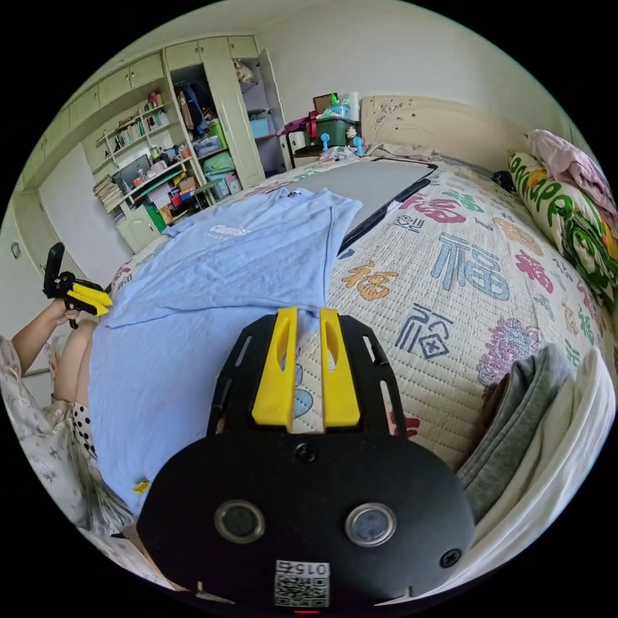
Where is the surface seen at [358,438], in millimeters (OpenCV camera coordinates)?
(15, 39, 49)

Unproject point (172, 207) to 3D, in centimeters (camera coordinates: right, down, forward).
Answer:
(-270.7, -214.0, 260.5)

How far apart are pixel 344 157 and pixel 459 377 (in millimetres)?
2236

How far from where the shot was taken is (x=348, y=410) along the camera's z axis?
63mm

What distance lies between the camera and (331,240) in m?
0.37

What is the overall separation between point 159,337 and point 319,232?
0.44 m

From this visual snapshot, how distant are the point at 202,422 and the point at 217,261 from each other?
357mm

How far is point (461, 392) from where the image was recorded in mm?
186

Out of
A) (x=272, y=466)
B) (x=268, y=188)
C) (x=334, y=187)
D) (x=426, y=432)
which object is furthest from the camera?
(x=268, y=188)

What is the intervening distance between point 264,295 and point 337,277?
147 mm

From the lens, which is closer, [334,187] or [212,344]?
[212,344]

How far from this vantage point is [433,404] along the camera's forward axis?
189 mm

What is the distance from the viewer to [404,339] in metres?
0.25

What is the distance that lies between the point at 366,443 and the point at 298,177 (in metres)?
1.44

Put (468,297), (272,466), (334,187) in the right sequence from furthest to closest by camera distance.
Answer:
(334,187)
(468,297)
(272,466)

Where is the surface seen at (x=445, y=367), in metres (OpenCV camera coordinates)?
(0.194, 0.074, 0.213)

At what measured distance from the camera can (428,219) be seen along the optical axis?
45.0 centimetres

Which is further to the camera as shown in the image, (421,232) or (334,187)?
(334,187)

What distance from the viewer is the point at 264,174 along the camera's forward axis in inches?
121.93

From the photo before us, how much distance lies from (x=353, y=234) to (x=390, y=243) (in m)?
0.09

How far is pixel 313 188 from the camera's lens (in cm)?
73.2

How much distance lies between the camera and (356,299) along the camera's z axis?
316mm

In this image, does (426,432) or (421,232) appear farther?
(421,232)
